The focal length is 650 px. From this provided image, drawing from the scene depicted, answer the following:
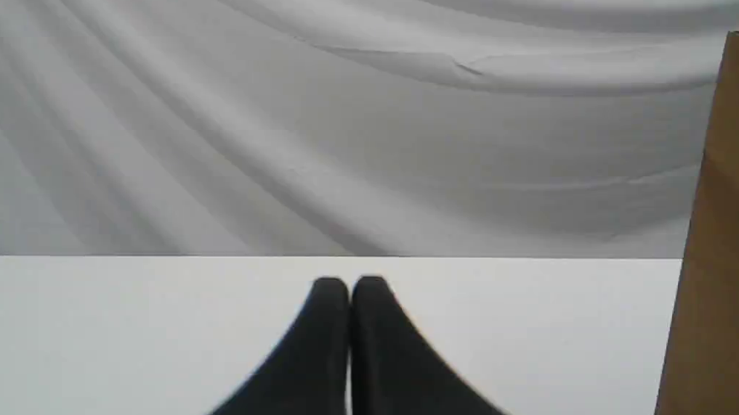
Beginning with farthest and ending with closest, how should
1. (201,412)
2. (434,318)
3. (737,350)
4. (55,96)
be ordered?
1. (55,96)
2. (434,318)
3. (201,412)
4. (737,350)

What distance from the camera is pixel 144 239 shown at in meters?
1.23

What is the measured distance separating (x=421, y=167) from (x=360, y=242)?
0.19 meters

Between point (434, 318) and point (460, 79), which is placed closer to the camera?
point (434, 318)

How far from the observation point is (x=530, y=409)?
19.68 inches

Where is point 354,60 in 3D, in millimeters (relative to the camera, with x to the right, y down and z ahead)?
(-27, -260, 1144)

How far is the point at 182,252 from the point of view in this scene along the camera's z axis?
1.25 m

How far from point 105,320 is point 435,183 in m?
0.75

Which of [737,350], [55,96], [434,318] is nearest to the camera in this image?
[737,350]

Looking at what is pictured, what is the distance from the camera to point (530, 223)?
4.247 feet

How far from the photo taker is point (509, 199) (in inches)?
49.95

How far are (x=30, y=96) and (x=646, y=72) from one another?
108.7 cm

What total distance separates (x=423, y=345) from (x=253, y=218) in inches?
46.44

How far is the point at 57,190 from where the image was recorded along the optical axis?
1.18 meters

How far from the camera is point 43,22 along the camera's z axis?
3.539 feet

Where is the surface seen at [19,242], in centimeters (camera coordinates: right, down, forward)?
(-64.7, 6.5, 120.2)

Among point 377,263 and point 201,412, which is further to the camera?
point 377,263

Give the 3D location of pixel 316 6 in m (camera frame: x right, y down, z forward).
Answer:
(-0.091, -0.347, 1.106)

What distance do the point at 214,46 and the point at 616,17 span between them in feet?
2.30

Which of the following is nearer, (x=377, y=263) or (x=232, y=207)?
(x=377, y=263)

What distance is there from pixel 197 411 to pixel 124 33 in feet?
2.65

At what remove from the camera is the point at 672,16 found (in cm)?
115.1

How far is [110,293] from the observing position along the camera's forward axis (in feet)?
2.19
